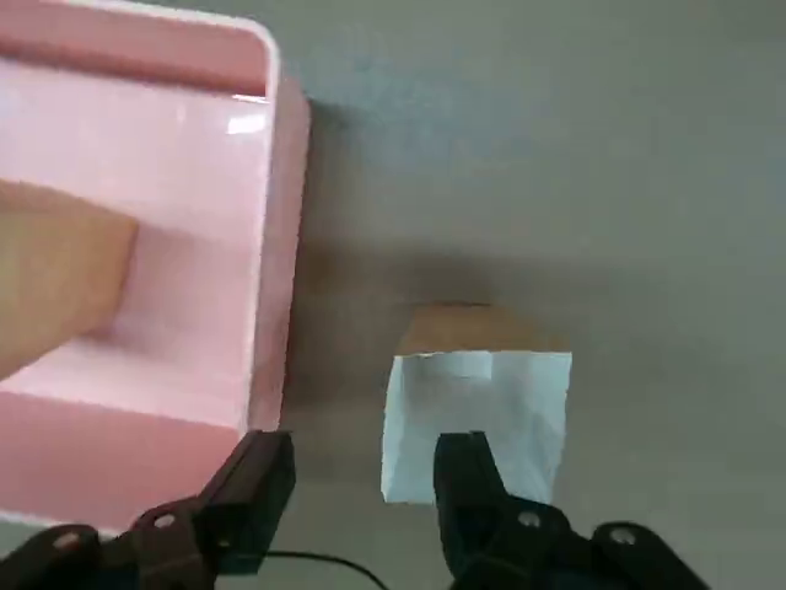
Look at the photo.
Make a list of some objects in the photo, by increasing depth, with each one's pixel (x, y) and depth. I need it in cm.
- brown cardboard box: [64, 258], 23.5 cm
- pink plastic bin: [190, 125], 28.2 cm

